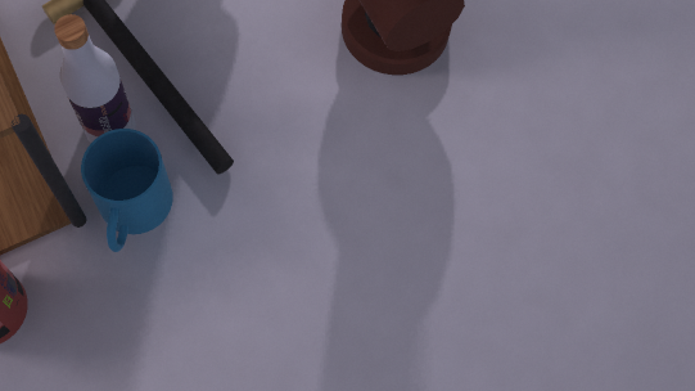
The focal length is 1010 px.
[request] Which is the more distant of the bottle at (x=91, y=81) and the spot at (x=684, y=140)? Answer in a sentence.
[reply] Measured from the camera, the farther of the bottle at (x=91, y=81) and the spot at (x=684, y=140) is the spot at (x=684, y=140).
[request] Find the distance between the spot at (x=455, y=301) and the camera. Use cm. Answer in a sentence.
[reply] The distance from the camera to the spot at (x=455, y=301) is 111.9 cm.
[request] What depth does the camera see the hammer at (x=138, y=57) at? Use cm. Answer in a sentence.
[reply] The hammer at (x=138, y=57) has a depth from the camera of 118.2 cm.
